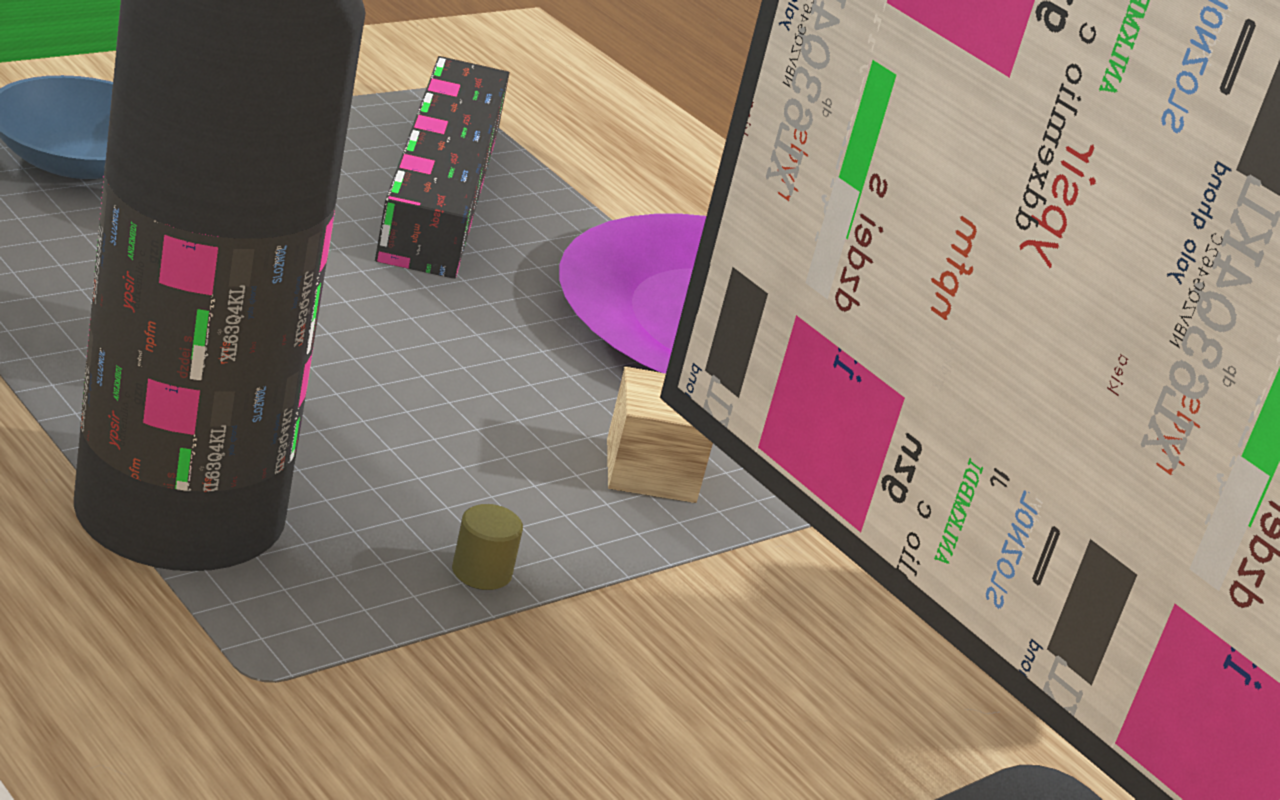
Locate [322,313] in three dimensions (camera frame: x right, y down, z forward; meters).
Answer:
(-0.156, -0.042, 1.079)

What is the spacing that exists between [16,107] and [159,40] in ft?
1.373

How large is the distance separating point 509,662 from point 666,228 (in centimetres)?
38.5

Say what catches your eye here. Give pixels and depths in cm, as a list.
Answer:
- box [442, 168]: 115.5 cm
- bowl [58, 123]: 117.4 cm

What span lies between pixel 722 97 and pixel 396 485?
7.403 ft

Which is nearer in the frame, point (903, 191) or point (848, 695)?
point (903, 191)

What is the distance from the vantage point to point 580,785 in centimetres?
83.2

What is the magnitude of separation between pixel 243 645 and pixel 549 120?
0.547m

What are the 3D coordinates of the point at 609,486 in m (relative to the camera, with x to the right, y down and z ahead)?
(-0.014, 0.039, 1.001)

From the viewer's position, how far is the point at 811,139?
31.66 inches

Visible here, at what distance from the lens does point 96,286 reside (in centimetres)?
84.9

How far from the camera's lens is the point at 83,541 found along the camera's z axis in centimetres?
89.2

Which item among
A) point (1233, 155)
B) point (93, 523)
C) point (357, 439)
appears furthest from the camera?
point (357, 439)

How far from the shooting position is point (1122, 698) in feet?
2.435

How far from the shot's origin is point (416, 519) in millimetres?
951

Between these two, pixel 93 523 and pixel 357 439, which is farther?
pixel 357 439

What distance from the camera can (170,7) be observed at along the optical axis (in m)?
0.768

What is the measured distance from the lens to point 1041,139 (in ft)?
2.369
